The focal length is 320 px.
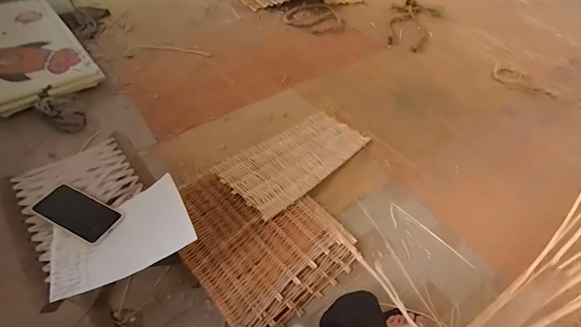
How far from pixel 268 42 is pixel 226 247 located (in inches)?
40.95

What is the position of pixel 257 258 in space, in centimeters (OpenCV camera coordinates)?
(-8.2, 23.4, 80.4)

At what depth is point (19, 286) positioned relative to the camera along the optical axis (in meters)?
0.731

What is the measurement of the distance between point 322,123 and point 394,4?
0.979 m

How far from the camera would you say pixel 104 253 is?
57.6 centimetres

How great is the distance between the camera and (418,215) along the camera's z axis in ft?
3.311

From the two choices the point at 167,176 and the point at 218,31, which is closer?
the point at 167,176

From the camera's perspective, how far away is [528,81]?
1329 mm

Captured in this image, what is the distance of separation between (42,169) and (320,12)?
1.443 meters

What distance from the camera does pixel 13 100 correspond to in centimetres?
107.1

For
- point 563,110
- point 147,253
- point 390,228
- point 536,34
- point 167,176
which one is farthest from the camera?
point 536,34

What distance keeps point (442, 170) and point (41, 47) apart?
1.537 meters

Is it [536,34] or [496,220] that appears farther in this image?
[536,34]

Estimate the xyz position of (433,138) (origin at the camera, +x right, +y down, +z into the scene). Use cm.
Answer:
(52.9, -9.2, 120.1)

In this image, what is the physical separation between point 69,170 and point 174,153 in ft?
1.207

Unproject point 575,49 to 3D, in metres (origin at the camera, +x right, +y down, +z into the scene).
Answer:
(1.207, -0.481, 1.377)

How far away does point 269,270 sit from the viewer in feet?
2.580

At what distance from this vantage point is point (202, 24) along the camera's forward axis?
1584 mm

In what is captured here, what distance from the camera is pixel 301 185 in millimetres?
952

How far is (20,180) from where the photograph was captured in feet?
2.075

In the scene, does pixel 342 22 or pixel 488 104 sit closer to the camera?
pixel 488 104

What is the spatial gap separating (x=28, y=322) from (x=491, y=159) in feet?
4.436

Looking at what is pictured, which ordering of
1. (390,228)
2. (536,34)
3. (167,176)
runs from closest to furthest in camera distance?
1. (167,176)
2. (390,228)
3. (536,34)
